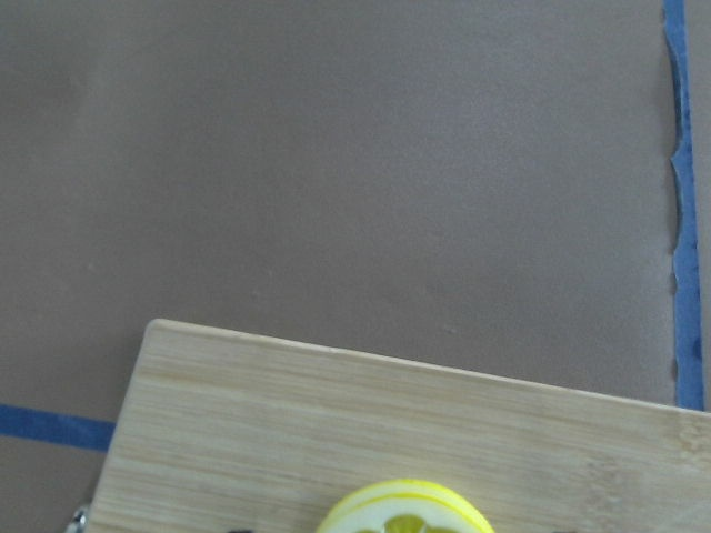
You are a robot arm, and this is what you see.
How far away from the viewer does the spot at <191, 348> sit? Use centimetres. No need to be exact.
Around 17 cm
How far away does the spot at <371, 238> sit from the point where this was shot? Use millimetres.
Around 202 mm
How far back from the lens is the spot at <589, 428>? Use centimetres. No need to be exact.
Around 16 cm
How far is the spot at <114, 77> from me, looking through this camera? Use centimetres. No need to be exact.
Around 23 cm
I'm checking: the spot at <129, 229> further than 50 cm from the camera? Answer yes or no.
No
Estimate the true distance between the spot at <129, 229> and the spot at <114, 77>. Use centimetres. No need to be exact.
Around 7 cm
